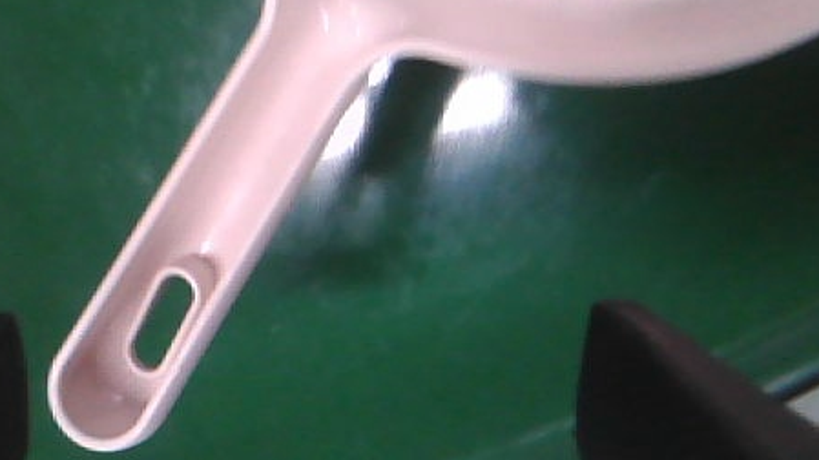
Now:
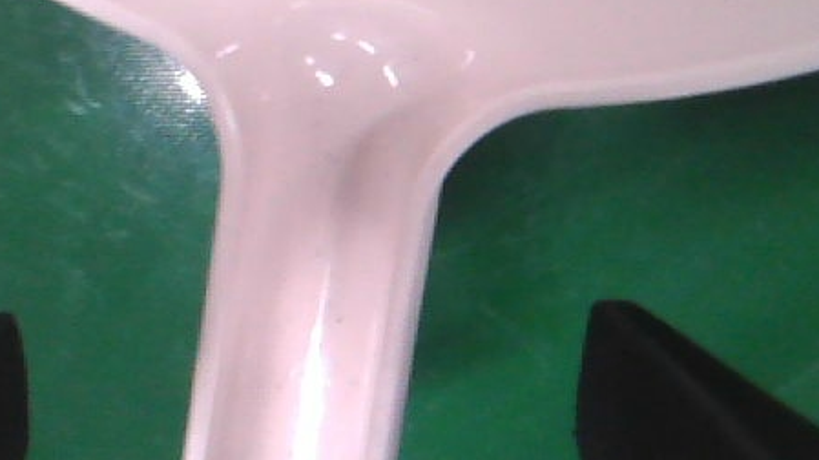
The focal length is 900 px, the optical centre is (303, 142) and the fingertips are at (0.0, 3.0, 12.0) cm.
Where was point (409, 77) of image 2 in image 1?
[366, 32]
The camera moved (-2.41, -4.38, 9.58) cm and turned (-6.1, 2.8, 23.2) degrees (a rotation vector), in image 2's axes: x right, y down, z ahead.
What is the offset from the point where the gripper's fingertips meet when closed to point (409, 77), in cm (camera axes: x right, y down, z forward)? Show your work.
Same point in image 1: (366, 32)
Lens distortion: small
Without the rotation = (366, 32) rotated by (6.1, -2.8, -23.2) degrees = (255, -72)
Parallax in x = 255 − 409 = -154 px
Pixels from centre = 255 − 303 = -48 px
Depth = (focal length × move right − pixels from centre × move ahead) ÷ parallax = (900 × (-2.41) − (-48) × 9.58) ÷ (-154) = (-2169 − (-459.84)) ÷ (-154) = -1709.16 ÷ (-154) = 11.1 cm
Right of the camera = (x − centre x) × depth ÷ focal length = (409 − 303) × 11.1 ÷ 900 = 1.3 cm
Down from the camera = (y − centre y) × depth ÷ focal length = (77 − 142) × 11.1 ÷ 900 = -0.8 cm
Offset = (right, down, depth) − fingertips = (1.3, -0.8, 11.1) − (0.0, 3.0, 12.0) = (1.3, -3.8, -0.9) cm
Would closing now pinch that exact spot? no
